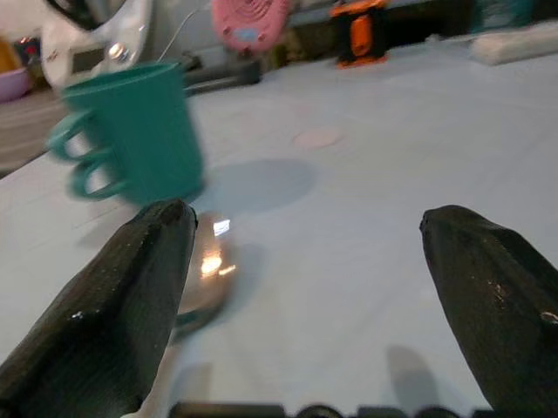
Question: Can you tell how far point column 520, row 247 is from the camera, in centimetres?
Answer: about 7.1 centimetres

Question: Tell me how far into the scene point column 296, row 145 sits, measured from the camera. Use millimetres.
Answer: about 329 millimetres

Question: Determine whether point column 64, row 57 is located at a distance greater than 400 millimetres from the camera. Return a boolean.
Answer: true

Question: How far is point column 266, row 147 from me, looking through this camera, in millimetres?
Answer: about 339 millimetres

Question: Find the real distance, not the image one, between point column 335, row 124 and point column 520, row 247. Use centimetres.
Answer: about 29.9 centimetres

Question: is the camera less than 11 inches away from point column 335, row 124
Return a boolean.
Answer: false

